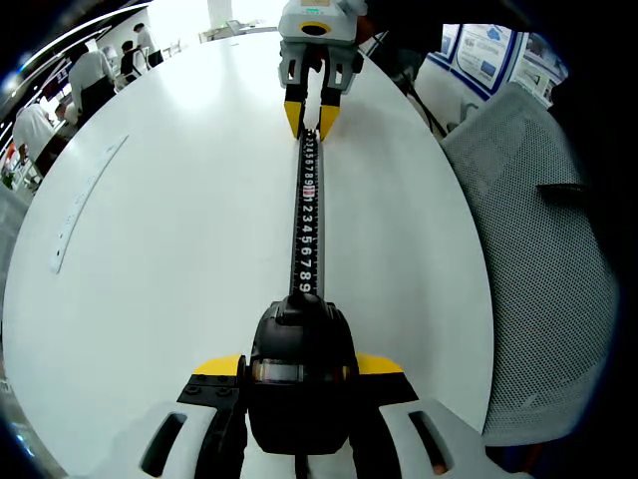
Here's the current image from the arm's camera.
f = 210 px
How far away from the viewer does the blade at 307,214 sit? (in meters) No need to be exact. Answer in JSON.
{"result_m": 0.18}
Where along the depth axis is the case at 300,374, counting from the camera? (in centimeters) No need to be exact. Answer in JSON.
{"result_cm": 7}
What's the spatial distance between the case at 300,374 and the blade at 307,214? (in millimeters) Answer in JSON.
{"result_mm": 134}
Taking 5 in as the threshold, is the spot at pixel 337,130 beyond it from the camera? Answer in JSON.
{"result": true}
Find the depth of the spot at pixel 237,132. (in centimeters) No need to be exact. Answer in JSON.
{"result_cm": 25}
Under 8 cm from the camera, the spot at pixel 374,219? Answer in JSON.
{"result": false}
